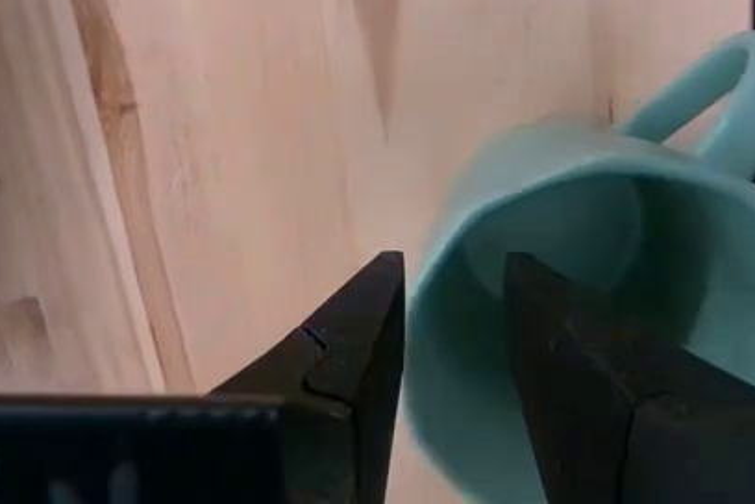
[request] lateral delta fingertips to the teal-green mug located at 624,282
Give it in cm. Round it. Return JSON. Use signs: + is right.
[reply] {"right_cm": 7}
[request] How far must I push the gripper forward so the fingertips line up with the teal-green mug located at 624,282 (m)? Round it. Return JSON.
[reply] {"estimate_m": 0.09}
